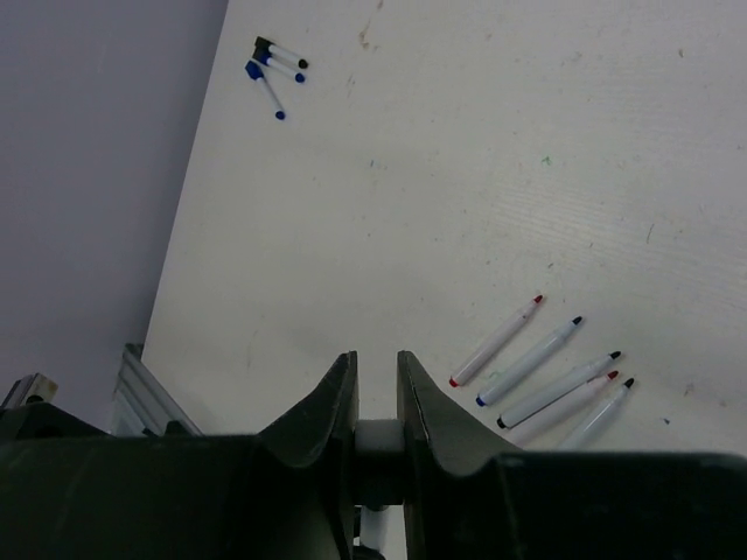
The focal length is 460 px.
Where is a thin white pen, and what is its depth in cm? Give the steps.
Position in the image: (585, 372)
Endpoints: (498, 424), (619, 351)
Span in the image = √((619 − 498)² + (424 − 351)²) = 141 px
Actual span ≈ 8.7 cm
Depth = focal length × actual span ÷ span in the image = 460 × 8.7 ÷ 141 = 28.4 cm
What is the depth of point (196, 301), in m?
0.58
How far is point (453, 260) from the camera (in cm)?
33.8
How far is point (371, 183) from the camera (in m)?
0.40
